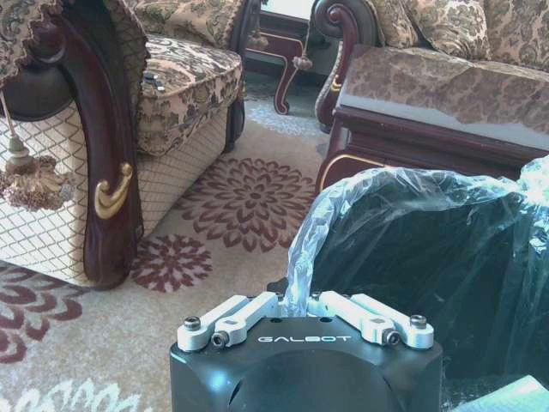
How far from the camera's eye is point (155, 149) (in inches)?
30.63

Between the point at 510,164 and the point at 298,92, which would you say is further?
the point at 298,92

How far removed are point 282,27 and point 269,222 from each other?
110.4 centimetres

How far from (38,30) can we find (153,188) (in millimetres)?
505

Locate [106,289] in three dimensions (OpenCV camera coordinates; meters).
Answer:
(-0.404, 0.189, 0.805)

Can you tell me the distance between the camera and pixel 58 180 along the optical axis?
0.47 metres

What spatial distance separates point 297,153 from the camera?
1571 millimetres

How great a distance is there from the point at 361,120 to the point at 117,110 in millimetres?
438

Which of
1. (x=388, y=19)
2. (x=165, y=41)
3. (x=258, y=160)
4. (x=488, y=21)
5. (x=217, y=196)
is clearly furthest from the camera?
(x=488, y=21)

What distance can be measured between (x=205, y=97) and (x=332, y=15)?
1.00 m

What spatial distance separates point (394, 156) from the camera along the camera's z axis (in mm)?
638

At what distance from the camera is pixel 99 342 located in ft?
2.30

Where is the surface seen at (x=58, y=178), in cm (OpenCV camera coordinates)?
(-30.6, -4.6, 47.4)

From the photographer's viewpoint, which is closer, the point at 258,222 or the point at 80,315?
the point at 80,315

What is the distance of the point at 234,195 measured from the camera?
121.2 centimetres

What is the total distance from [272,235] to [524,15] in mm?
1947

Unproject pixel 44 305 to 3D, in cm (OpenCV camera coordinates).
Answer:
(-51.5, 21.2, 74.6)

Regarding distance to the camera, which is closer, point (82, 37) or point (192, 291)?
point (82, 37)

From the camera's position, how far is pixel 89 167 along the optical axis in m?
0.61

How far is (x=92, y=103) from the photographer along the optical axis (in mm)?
557

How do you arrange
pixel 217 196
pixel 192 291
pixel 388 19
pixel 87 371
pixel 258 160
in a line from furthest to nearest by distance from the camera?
pixel 388 19 > pixel 258 160 > pixel 217 196 > pixel 192 291 > pixel 87 371

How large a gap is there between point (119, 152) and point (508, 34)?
2.20 m

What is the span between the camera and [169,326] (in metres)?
0.76
